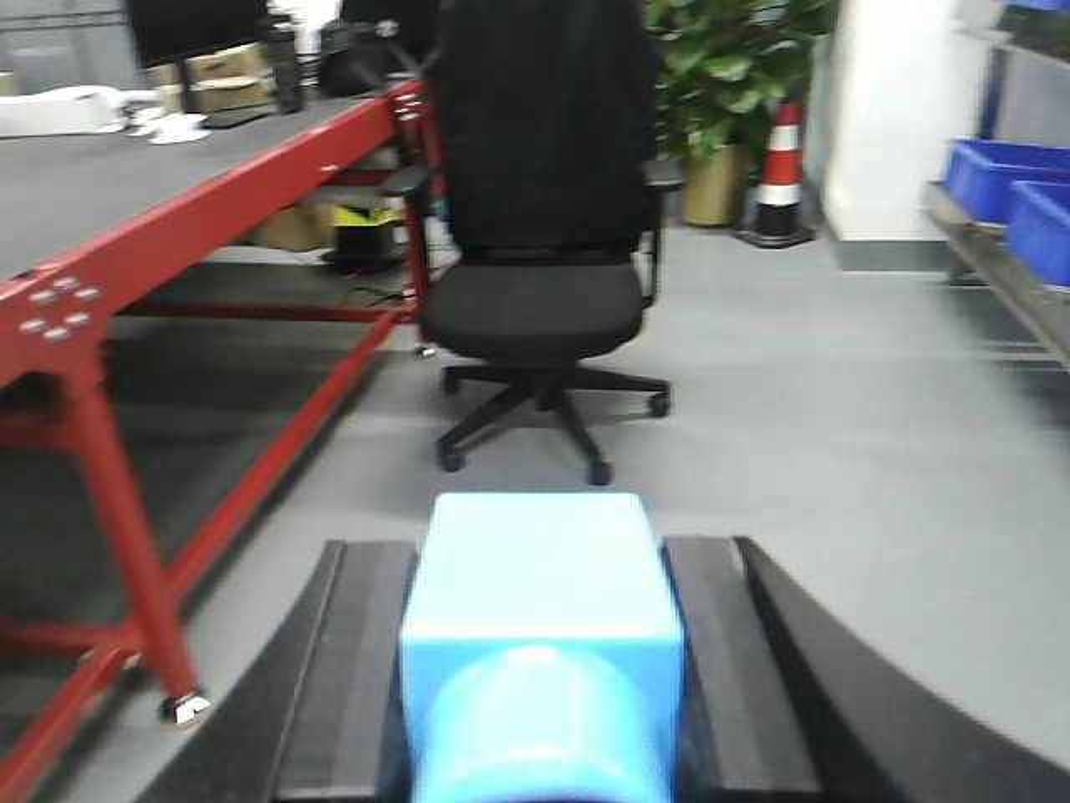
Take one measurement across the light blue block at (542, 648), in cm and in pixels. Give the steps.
Real span ≈ 2.9 cm
Endpoints: (402, 648), (682, 648)
Apparent span = 682 - 402 = 280 px
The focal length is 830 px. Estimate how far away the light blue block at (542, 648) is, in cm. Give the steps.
Depth = focal length · real span / apparent span = 830 · 2.9 / 280 = 8.6 cm
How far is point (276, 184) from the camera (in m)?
1.550
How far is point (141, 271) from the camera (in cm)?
118.5
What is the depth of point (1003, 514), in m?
1.689
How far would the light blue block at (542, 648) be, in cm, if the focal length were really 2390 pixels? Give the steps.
Depth = focal length · real span / apparent span = 2390 · 2.9 / 280 = 24.8 cm
